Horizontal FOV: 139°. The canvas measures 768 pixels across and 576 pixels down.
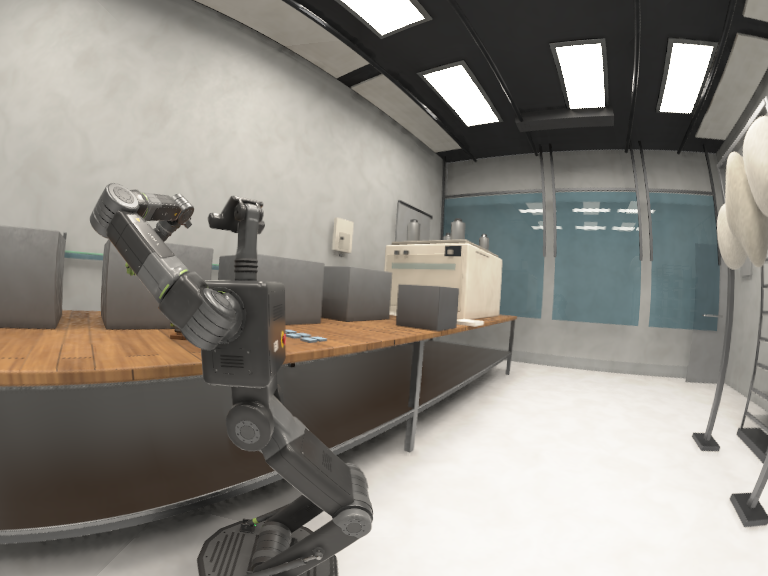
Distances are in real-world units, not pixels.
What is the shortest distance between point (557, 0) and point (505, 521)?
4.301 metres

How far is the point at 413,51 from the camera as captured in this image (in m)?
3.151

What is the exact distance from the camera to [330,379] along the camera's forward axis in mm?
2787

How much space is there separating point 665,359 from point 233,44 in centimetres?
788.2

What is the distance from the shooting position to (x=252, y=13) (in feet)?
7.488

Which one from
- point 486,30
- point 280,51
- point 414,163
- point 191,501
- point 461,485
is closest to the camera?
point 191,501

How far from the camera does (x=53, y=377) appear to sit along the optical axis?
51.8cm

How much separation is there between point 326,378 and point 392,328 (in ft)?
2.973

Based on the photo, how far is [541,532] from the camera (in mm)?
1184

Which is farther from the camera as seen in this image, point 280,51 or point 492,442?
point 280,51

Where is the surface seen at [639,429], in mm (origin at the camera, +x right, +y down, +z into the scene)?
(2564, 1420, 2221)

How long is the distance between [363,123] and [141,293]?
4089 mm

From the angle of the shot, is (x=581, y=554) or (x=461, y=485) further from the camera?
(x=461, y=485)

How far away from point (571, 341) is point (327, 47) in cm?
603.7

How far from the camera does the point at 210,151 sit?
257.3 cm

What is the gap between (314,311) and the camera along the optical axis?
7.514 ft

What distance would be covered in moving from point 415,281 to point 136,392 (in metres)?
3.030

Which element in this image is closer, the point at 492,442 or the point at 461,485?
the point at 461,485

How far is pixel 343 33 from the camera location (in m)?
2.855

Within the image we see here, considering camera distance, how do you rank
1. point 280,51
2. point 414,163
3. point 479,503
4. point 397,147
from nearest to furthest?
point 479,503 < point 280,51 < point 397,147 < point 414,163

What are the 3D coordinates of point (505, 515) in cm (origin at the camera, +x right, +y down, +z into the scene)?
(69.1, 129.4, 138.4)

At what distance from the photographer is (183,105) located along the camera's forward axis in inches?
88.23

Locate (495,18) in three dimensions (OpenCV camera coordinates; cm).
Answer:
(119.1, -287.8, 236.6)
